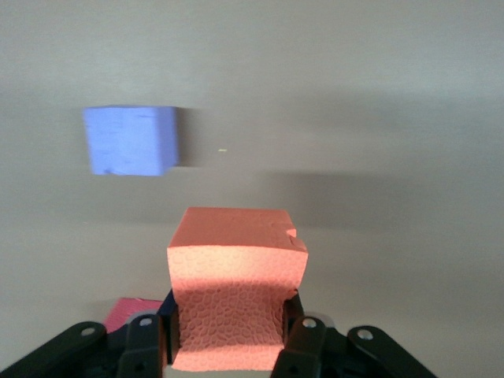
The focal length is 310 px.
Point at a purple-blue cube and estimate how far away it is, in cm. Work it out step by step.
Position in the image: (129, 141)
Opposite edges: (87, 140), (177, 140)
Span in pixels = 177 - 87 = 90 px
Physical span ~ 8.2 cm
Distance = focal length * physical span / span in pixels = 310 * 8.2 / 90 = 28.2 cm
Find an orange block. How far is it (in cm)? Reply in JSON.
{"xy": [236, 268], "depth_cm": 13.1}
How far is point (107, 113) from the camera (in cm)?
25.4
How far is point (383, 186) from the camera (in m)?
0.326
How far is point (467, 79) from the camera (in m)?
0.291
